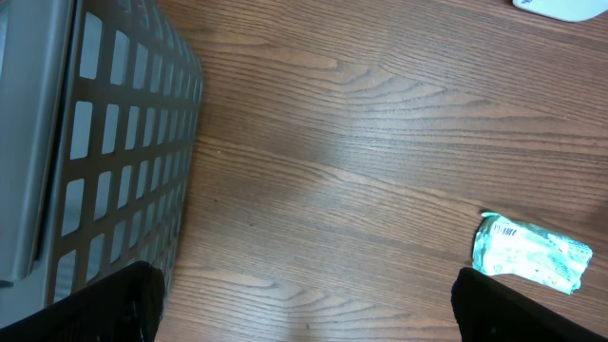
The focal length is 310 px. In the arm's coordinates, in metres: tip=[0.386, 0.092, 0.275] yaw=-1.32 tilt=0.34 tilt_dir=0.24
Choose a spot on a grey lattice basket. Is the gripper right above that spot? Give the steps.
Grey lattice basket: pixel (129, 89)
Where the gripper would land: (303, 172)
Error right in the picture ~ -0.097 m
Error up in the picture ~ 0.068 m
Picture right, in the arm's axes = (cos(yaw), sin(yaw)) = (cos(-1.32), sin(-1.32)) = (0.248, -0.969)
Picture up, in the arm's axes = (-sin(yaw), cos(yaw)) = (0.969, 0.248)
Move = error right * picture right + error up * picture up = -0.097 * (0.248, -0.969) + 0.068 * (0.969, 0.248) = (0.042, 0.111) m
Goal = tip + move = (0.386, 0.092) + (0.042, 0.111) = (0.428, 0.203) m
Distance to move = sqrt(0.042**2 + 0.111**2) = 0.119 m
Lined up (within 0.02 m)? 0.119 >= 0.02, so no
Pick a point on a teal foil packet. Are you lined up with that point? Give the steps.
Teal foil packet: pixel (522, 250)
Where the gripper would land: (303, 172)
Error right in the picture ~ 0.263 m
Error up in the picture ~ -0.087 m
Picture right, in the arm's axes = (cos(yaw), sin(yaw)) = (cos(-1.32), sin(-1.32)) = (0.248, -0.969)
Picture up, in the arm's axes = (-sin(yaw), cos(yaw)) = (0.969, 0.248)
Move = error right * picture right + error up * picture up = 0.263 * (0.248, -0.969) + (-0.087) * (0.969, 0.248) = (-0.019, -0.276) m
Goal = tip + move = (0.386, 0.092) + (-0.019, -0.276) = (0.367, -0.184) m
Distance to move = sqrt((-0.019)**2 + (-0.276)**2) = 0.277 m
Lined up (within 0.02 m)? 0.277 >= 0.02, so no
